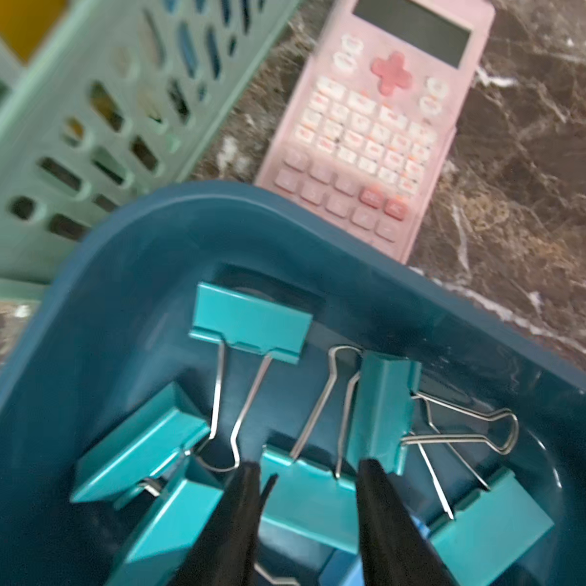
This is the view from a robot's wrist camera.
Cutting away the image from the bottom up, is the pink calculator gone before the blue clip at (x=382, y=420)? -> No
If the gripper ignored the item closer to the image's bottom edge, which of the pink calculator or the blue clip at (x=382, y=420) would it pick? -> The pink calculator
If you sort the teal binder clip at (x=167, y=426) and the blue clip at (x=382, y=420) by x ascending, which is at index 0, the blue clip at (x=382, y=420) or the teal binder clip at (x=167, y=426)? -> The teal binder clip
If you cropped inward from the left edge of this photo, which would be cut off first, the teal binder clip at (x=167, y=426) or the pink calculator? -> The teal binder clip
